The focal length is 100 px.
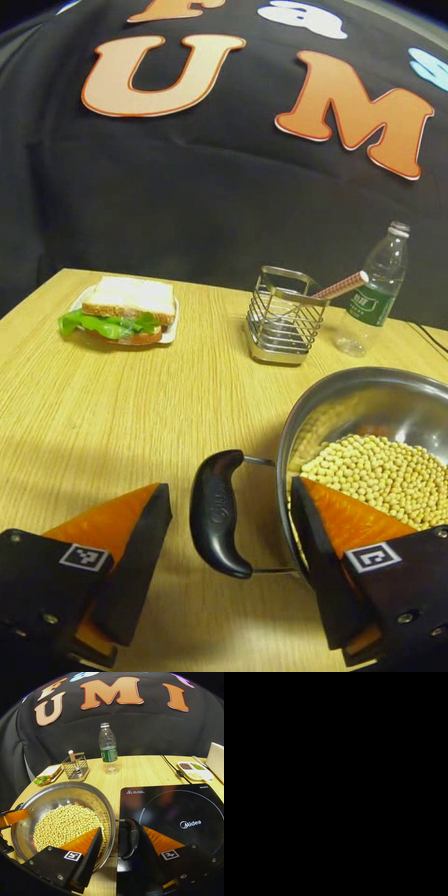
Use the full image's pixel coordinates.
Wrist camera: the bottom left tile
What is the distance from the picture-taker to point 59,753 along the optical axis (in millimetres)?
717

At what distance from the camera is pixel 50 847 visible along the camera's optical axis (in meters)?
0.066

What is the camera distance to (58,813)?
0.226 metres

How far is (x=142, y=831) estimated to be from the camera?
0.394 ft

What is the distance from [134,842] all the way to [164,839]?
4.1 centimetres

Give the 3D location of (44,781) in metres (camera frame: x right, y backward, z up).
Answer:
(-0.343, -0.424, 0.018)

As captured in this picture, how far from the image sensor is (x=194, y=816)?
0.449 feet

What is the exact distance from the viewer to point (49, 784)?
44.4 cm

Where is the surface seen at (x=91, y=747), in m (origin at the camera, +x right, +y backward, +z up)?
(-0.151, -0.662, 0.289)

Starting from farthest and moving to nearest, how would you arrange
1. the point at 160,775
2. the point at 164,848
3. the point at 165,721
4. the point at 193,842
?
the point at 165,721 → the point at 160,775 → the point at 193,842 → the point at 164,848

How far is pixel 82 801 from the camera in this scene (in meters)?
0.236

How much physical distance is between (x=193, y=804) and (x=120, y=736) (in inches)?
23.35

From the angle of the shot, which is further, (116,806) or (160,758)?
(160,758)

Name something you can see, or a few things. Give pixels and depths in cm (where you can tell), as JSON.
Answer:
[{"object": "wire rack", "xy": [75, 767]}, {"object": "induction cooktop", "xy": [178, 812], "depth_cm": 15.9}, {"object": "divided dish", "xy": [194, 771], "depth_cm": 33.3}, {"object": "water bottle", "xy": [108, 750]}, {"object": "power cord", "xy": [177, 771]}]

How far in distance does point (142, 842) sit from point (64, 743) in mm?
803

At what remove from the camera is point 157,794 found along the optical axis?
21.0 centimetres

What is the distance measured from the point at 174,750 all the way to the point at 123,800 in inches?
25.65

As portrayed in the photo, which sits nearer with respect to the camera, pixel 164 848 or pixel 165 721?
pixel 164 848
